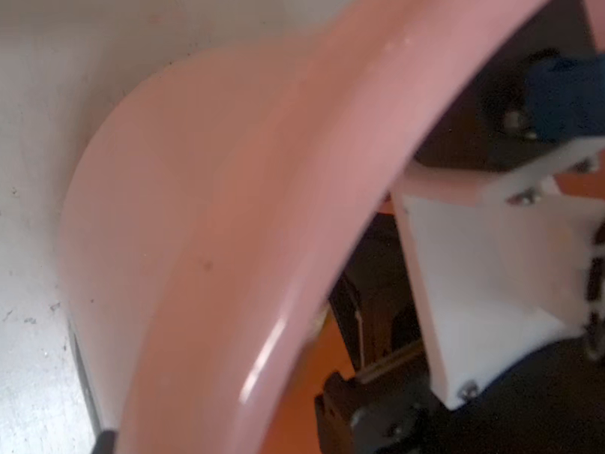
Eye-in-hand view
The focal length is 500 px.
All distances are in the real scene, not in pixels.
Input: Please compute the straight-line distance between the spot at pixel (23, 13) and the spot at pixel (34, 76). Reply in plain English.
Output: The vector from the spot at pixel (23, 13) to the spot at pixel (34, 76) has a length of 0.029 meters.
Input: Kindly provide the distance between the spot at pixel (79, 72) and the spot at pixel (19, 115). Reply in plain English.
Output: The actual distance between the spot at pixel (79, 72) and the spot at pixel (19, 115) is close to 0.036 meters.
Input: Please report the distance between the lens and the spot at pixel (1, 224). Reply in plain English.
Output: The spot at pixel (1, 224) is at a depth of 0.212 meters.
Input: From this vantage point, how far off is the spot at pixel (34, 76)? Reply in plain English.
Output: Measured from the camera, the spot at pixel (34, 76) is 0.211 meters away.
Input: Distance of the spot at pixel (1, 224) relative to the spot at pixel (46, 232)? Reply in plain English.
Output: The segment joining the spot at pixel (46, 232) and the spot at pixel (1, 224) has a length of 0.022 meters.
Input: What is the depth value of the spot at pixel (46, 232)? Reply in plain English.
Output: Measured from the camera, the spot at pixel (46, 232) is 0.226 meters away.
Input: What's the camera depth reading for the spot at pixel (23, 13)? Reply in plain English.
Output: Relative to the camera, the spot at pixel (23, 13) sits at a depth of 0.204 meters.
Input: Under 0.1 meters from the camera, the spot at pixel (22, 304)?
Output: no
